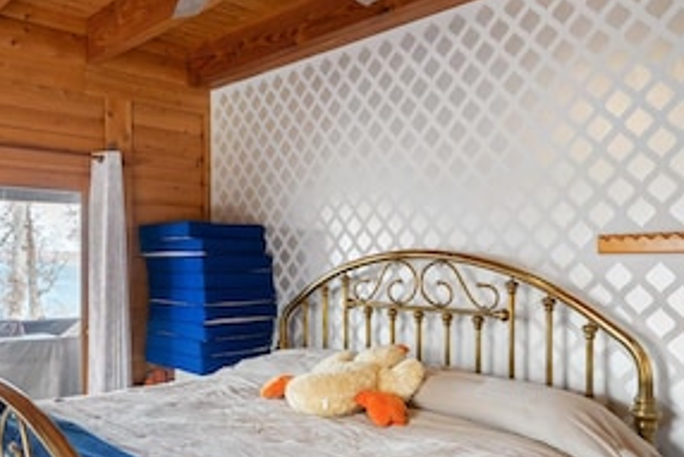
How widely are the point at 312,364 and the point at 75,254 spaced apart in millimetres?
1688

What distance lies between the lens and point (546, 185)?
9.95 feet

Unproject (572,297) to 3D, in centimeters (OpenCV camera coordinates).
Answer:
(92, 30, 289)

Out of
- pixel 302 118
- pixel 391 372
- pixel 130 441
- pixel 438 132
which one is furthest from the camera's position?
pixel 302 118

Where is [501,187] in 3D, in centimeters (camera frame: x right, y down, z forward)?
(70, -18, 317)

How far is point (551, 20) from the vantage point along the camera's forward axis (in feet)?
10.0

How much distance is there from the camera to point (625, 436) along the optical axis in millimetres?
2456

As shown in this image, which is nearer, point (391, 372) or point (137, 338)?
point (391, 372)

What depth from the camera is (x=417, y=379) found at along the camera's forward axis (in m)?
2.82

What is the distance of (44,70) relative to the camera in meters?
3.63

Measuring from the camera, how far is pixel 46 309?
144 inches

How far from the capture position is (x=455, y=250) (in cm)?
331

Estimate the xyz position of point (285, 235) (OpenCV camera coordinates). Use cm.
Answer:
(-39, 5, 409)

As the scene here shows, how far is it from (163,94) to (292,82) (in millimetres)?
920

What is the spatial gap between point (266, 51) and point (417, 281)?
165cm

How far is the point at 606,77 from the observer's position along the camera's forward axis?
114 inches

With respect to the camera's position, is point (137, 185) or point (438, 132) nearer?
point (438, 132)

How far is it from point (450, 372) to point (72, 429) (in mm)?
1646

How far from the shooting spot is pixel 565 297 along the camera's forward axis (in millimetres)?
2900

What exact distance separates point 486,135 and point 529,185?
12.8 inches

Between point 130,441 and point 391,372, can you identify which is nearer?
point 130,441

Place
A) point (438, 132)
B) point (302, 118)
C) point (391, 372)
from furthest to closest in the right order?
1. point (302, 118)
2. point (438, 132)
3. point (391, 372)

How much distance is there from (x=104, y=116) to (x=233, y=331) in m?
1.61
